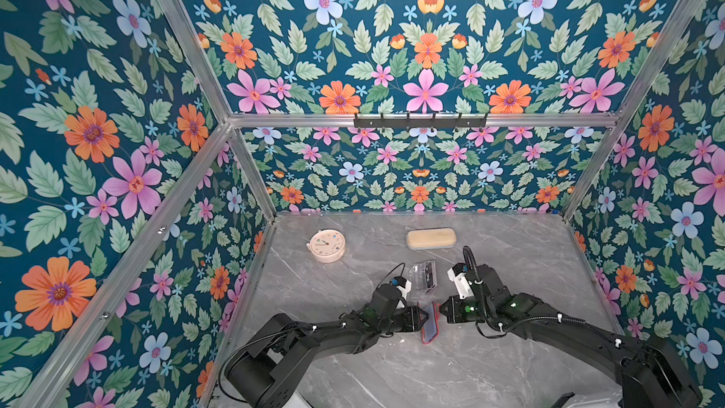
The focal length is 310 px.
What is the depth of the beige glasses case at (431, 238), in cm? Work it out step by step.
Physical size: about 17.7 cm
Edges: (406, 239), (456, 237)
Apparent size = sqrt((456 - 406)^2 + (239 - 237)^2) = 50 px
Distance from the camera = focal length * physical size / apparent size = 310 * 17.7 / 50 = 109.7 cm
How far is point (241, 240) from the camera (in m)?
1.085
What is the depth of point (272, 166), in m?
1.102
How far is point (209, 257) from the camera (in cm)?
91.7
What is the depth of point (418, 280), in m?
1.033
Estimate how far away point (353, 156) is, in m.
1.074
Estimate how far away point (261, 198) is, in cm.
119.4
